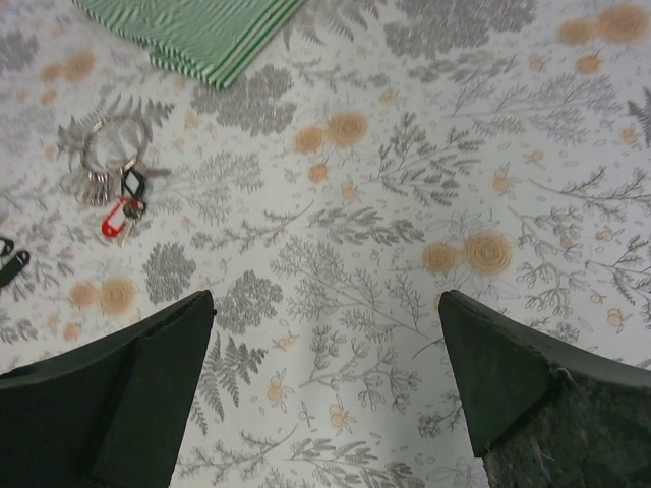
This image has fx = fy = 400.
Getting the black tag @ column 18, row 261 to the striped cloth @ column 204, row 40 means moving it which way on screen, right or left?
Right

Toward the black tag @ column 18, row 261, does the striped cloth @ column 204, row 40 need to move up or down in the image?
Down

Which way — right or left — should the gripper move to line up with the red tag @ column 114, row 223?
Left

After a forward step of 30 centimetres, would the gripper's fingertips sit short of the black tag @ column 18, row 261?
No

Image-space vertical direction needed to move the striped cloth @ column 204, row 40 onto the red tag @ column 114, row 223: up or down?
Down

